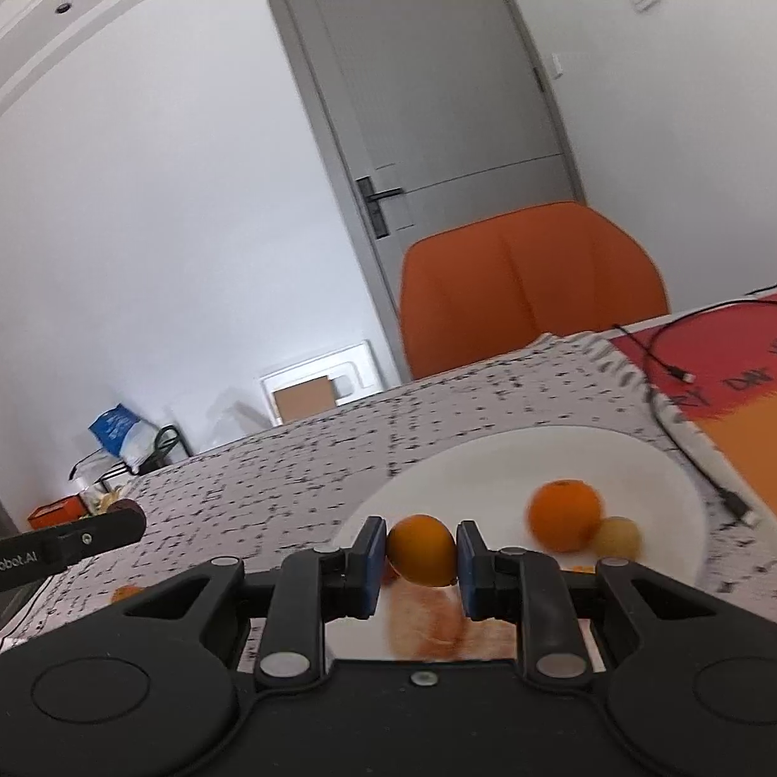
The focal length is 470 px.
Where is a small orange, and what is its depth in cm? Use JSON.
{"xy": [563, 511], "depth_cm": 23.5}
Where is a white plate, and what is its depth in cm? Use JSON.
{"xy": [486, 480], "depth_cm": 30.6}
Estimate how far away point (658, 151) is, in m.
0.957
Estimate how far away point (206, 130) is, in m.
1.416
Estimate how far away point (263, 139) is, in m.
1.454
